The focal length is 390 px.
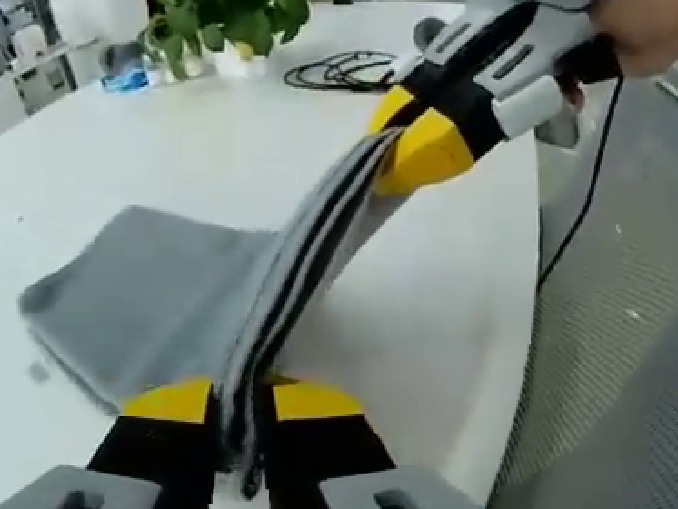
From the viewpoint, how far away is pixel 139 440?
0.227 ft

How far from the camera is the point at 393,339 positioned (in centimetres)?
26.8

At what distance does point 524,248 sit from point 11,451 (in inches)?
17.73

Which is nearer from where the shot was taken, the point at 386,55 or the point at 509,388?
the point at 509,388

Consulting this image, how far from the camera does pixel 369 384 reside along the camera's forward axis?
0.797ft

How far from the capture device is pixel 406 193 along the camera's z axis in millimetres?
180

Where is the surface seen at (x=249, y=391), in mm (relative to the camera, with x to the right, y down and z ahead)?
(-25, 42, 109)

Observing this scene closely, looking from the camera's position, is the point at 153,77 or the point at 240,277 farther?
the point at 153,77

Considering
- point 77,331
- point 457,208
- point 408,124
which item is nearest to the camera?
point 408,124

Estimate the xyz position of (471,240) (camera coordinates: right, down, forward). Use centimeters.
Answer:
(12.1, -0.9, 33.6)

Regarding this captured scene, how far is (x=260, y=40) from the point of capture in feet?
1.950

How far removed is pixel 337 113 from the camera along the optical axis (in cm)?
54.7

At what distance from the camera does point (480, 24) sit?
16.9 cm

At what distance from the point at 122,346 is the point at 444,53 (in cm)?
28.5

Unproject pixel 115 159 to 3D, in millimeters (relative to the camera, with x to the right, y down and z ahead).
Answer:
(-334, -140, 497)

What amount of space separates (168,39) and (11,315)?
593 mm

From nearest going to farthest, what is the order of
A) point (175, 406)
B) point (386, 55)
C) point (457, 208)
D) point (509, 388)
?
point (175, 406), point (509, 388), point (457, 208), point (386, 55)

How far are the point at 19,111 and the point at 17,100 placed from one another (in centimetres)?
8.0

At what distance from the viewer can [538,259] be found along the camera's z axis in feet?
1.043

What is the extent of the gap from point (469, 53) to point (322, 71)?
0.601 meters

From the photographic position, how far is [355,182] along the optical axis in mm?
159

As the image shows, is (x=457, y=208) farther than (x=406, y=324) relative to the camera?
Yes

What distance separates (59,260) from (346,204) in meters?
0.349
